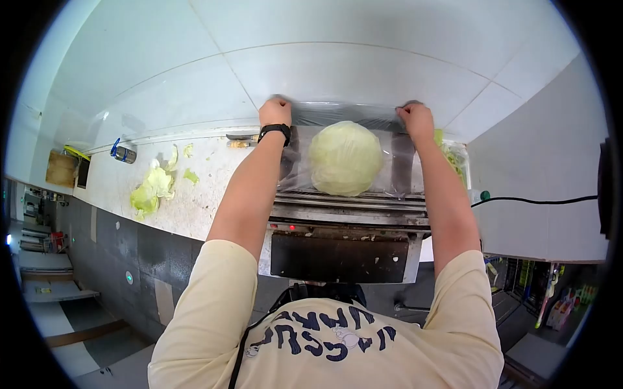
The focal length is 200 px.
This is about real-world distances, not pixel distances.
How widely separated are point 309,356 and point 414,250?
0.449m

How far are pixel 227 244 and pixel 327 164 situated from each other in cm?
26.1

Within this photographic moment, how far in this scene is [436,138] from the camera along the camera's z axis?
54.4cm

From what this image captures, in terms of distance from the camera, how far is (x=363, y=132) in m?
0.403

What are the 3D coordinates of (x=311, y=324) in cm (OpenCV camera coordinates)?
(0.3, 23.4, 29.0)

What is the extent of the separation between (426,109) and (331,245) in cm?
43.3

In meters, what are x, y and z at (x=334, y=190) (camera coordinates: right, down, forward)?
(0.052, 0.003, 0.437)

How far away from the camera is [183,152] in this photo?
0.758 meters

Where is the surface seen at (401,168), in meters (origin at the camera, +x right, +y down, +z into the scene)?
(0.241, -0.056, 0.486)

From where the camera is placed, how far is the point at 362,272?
1.677 ft

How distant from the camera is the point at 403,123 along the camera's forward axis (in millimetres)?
458

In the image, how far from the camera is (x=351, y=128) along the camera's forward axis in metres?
0.407

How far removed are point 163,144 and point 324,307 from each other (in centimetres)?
100.7

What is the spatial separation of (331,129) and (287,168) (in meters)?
0.169

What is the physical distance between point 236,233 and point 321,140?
26.2 cm

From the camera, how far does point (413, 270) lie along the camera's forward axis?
51.0cm

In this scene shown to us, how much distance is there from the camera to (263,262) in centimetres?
55.6

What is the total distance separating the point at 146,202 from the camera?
2.432 ft
